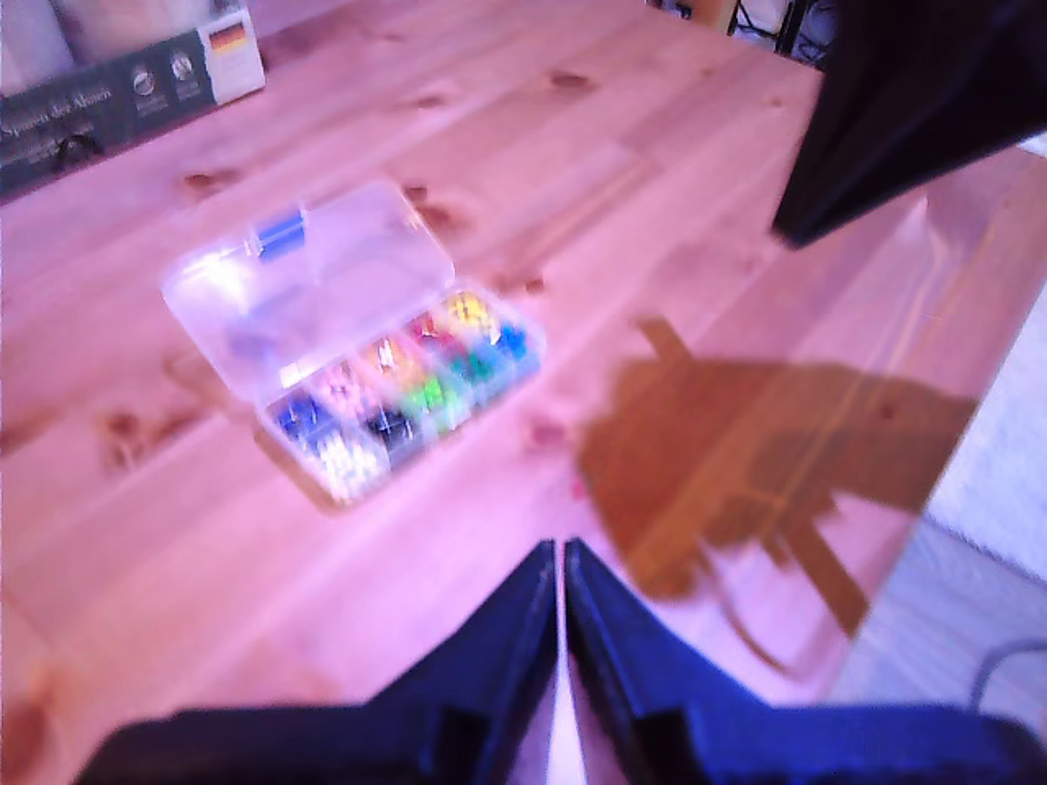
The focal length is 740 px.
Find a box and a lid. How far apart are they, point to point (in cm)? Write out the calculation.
Box: at (336, 319), depth ≈ 37.8 cm
Lid: at (274, 301), depth ≈ 38.4 cm
Gap in the image plane ≈ 3.5 cm
Depth gap = 38.4 − 37.8 = 0.6 cm
Total distance = √(gap in the image plane² + depth gap²) = √(3.5² + 0.6²) = 3.6 cm
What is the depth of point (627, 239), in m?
0.436
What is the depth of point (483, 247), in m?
0.422
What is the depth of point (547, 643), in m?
0.109
